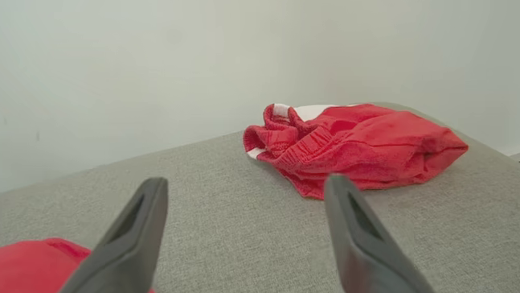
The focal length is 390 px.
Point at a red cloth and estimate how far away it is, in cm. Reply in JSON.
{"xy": [368, 142], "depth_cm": 30.3}
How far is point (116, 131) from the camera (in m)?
0.619
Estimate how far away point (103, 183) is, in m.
0.400
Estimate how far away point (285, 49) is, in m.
0.623
